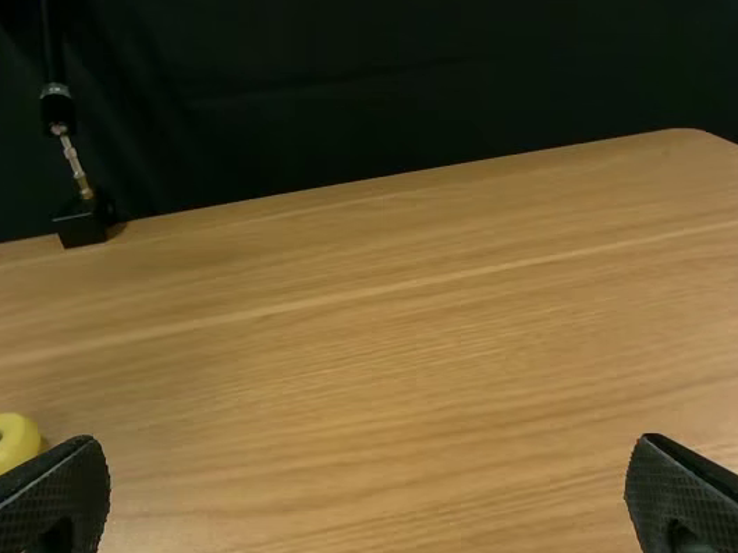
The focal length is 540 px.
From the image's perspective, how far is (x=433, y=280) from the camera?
0.427 metres

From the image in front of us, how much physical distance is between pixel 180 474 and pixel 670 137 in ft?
2.045

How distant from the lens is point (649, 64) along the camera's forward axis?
0.724 metres

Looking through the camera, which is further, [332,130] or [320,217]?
[332,130]

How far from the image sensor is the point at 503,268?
43.1 cm

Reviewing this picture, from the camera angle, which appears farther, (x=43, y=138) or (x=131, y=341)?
(x=43, y=138)

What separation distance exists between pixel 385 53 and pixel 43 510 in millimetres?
687

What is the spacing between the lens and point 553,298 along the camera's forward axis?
38.8 cm

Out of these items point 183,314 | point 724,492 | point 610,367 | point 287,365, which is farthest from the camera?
point 183,314

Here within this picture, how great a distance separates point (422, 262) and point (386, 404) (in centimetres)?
16.2

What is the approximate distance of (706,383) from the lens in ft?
0.999

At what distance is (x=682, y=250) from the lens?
0.422 metres

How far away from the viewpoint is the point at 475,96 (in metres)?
0.722

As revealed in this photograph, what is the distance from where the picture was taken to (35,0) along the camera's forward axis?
1.935 feet

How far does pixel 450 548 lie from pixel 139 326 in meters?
0.293

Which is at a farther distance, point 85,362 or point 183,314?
point 183,314

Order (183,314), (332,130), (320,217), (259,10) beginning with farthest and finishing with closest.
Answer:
(332,130), (259,10), (320,217), (183,314)

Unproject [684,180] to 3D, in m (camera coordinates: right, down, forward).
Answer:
(0.308, -0.094, 0.527)

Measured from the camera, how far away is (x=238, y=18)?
646mm

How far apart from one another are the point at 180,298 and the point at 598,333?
322 millimetres

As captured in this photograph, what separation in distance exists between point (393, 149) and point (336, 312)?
401mm

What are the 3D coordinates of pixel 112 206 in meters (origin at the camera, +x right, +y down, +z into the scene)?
(-0.297, -0.081, 0.619)

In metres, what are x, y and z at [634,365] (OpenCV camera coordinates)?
(0.158, 0.053, 0.323)
